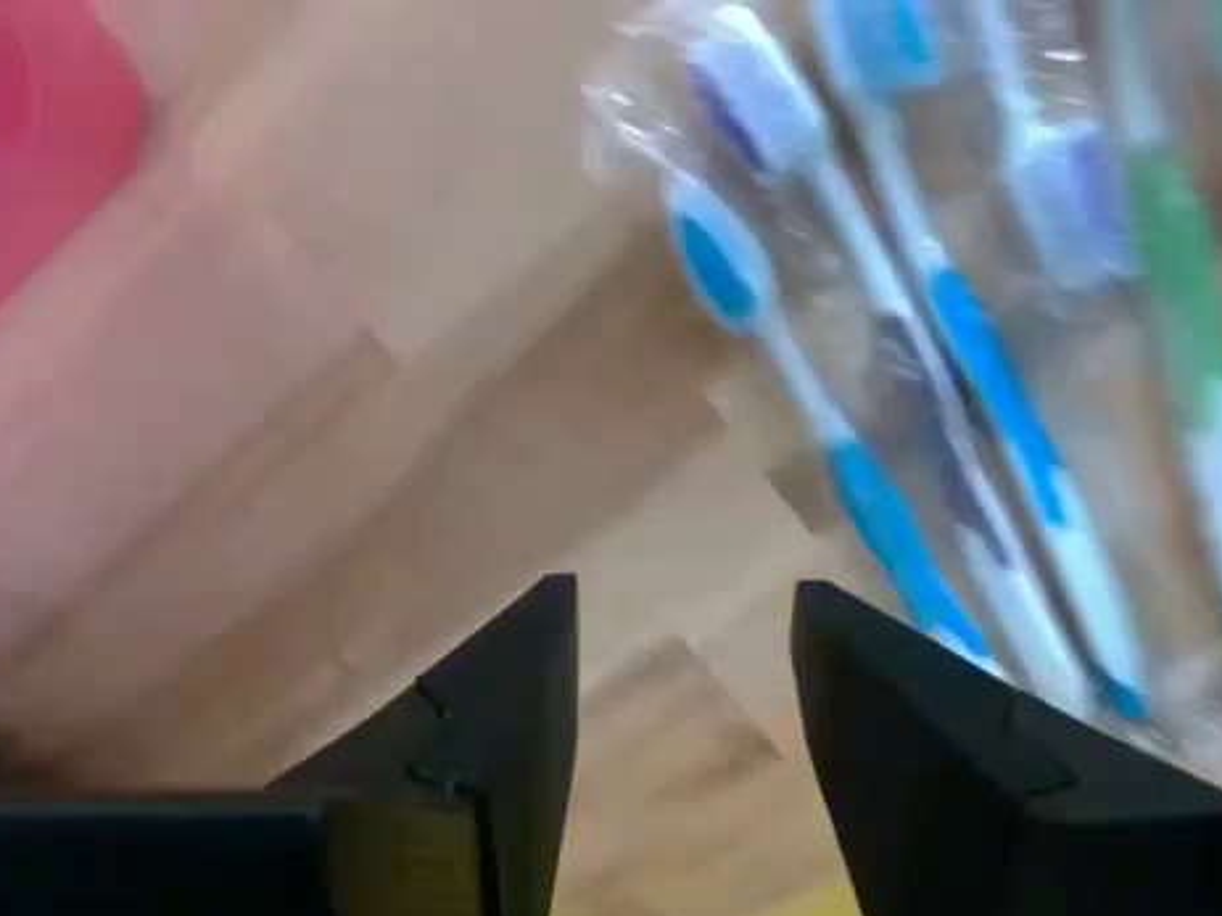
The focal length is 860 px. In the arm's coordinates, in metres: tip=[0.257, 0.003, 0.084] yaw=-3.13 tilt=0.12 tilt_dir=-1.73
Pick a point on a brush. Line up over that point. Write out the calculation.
Brush: at (1220, 426)
Where the gripper would land: (646, 475)
Error right in the picture ≈ 0.127 m
Error up in the picture ≈ 0.013 m
Picture right, in the arm's axes = (cos(yaw), sin(yaw)) = (cos(-3.13), sin(-3.13)) = (-1.000, -0.012)
Picture up, in the arm's axes = (-sin(yaw), cos(yaw)) = (0.012, -1.000)
Move = error right * picture right + error up * picture up = 0.127 * (-1.000, -0.012) + 0.013 * (0.012, -1.000) = (-0.127, -0.015) m
Target = tip + move = (0.257, 0.003) + (-0.127, -0.015) = (0.130, -0.012) m
Distance to move = sqrt((-0.127)^2 + (-0.015)^2) = 0.128 m
Lined up before moving (within 0.02 m)? 0.128 >= 0.02, so no
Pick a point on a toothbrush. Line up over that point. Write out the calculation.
Toothbrush: at (874, 38)
Where the gripper would land: (646, 475)
Error right in the picture ≈ 0.043 m
Error up in the picture ≈ 0.091 m
Picture right, in the arm's axes = (cos(yaw), sin(yaw)) = (cos(-3.13), sin(-3.13)) = (-1.000, -0.012)
Picture up, in the arm's axes = (-sin(yaw), cos(yaw)) = (0.012, -1.000)
Move = error right * picture right + error up * picture up = 0.043 * (-1.000, -0.012) + 0.091 * (0.012, -1.000) = (-0.042, -0.092) m
Target = tip + move = (0.257, 0.003) + (-0.042, -0.092) = (0.215, -0.089) m
Distance to move = sqrt((-0.042)^2 + (-0.092)^2) = 0.101 m
Lined up before moving (within 0.02 m)? 0.101 >= 0.02, so no
